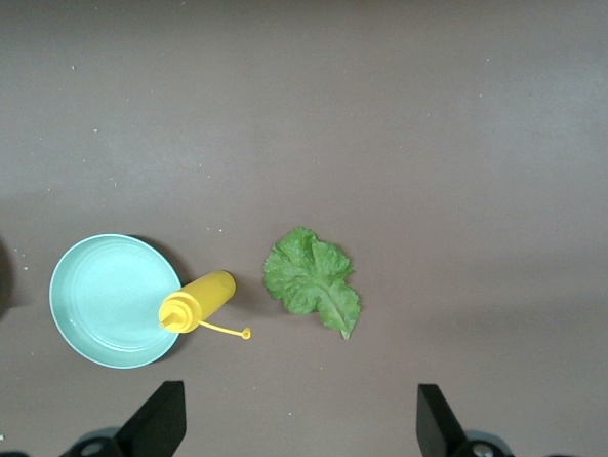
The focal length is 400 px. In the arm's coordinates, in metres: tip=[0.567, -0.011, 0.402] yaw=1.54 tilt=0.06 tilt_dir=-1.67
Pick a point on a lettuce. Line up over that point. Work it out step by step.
Lettuce: at (312, 280)
Where the gripper would land: (336, 260)
Offset right in the image: about -0.034 m
Offset up in the image: about -0.030 m
Image right, in the arm's axes = (cos(yaw), sin(yaw)) = (cos(1.54), sin(1.54)) = (0.031, 1.000)
Image up, in the arm's axes = (-sin(yaw), cos(yaw)) = (-1.000, 0.031)
Move = offset right * image right + offset up * image up = -0.034 * (0.031, 1.000) + (-0.030) * (-1.000, 0.031) = (0.029, -0.035) m
New position = tip + move = (0.567, -0.011) + (0.029, -0.035) = (0.596, -0.046) m
Distance to move = sqrt(0.029^2 + (-0.035)^2) = 0.045 m
Lined up before moving (within 0.02 m)? 0.045 >= 0.02, so no
